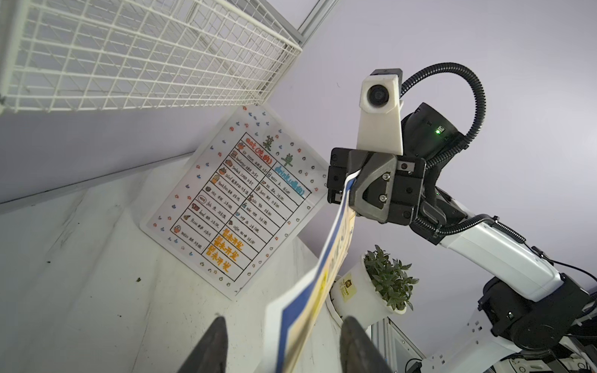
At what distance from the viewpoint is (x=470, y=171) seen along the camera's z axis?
2.302 feet

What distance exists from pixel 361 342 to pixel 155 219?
1.518ft

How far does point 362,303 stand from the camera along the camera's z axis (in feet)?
2.15

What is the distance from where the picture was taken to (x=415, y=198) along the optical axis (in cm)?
27.7

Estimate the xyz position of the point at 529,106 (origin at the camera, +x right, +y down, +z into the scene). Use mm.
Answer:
(557, -180, 632)

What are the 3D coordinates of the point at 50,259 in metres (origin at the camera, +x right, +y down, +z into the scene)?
(-0.338, 0.093, 0.330)

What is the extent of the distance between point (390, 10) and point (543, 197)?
598mm

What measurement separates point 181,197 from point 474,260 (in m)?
0.48

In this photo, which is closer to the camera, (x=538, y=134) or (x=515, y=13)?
(x=515, y=13)

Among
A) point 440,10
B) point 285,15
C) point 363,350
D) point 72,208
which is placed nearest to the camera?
point 363,350

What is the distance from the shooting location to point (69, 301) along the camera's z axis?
318mm

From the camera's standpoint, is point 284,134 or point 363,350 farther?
point 284,134

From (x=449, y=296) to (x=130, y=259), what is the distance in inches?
34.67

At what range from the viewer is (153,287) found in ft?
1.32

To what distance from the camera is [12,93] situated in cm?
9.5

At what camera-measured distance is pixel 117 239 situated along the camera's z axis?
0.41 m

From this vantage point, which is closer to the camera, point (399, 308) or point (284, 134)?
point (284, 134)

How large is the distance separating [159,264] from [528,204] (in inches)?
34.98

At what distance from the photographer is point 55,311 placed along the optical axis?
303 millimetres

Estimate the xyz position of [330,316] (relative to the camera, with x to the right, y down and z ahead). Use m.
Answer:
(0.084, 0.325, 0.680)

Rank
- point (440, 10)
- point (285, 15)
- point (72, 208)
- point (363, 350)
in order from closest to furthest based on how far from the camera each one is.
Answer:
1. point (363, 350)
2. point (72, 208)
3. point (285, 15)
4. point (440, 10)

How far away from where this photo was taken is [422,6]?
0.64 m

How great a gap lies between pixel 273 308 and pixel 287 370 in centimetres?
2.5
